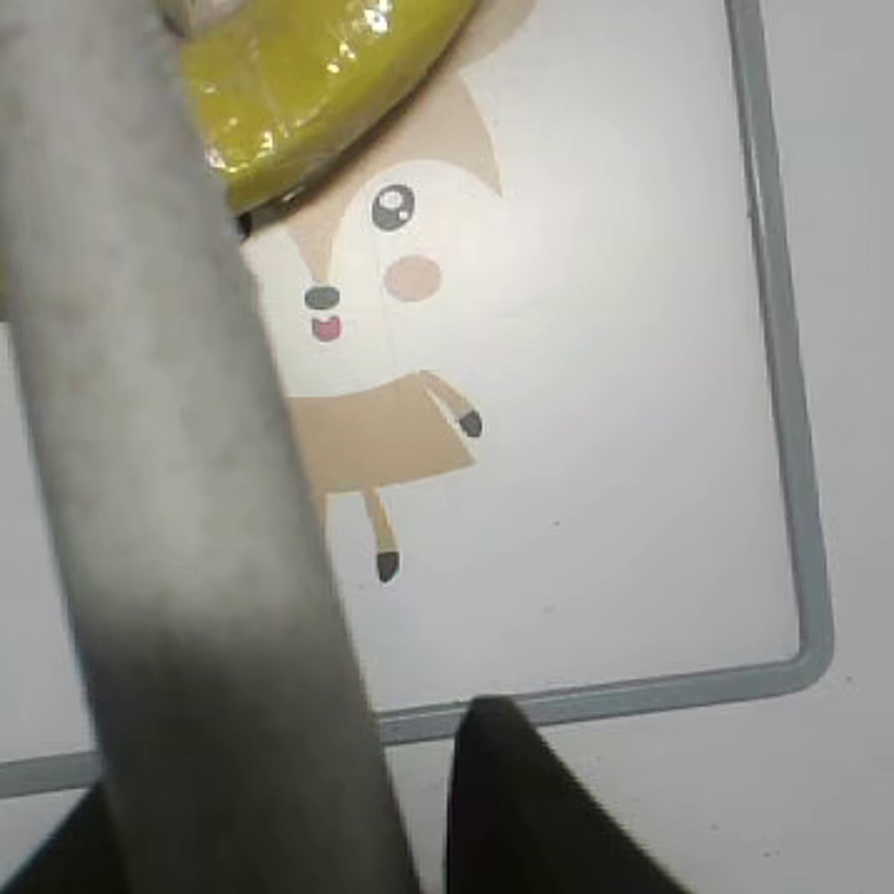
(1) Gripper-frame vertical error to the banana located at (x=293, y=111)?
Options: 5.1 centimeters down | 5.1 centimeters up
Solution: 5.1 centimeters up
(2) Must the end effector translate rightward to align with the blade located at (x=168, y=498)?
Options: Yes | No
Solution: No
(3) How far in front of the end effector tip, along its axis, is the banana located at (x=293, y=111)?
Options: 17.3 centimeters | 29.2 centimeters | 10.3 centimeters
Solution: 17.3 centimeters
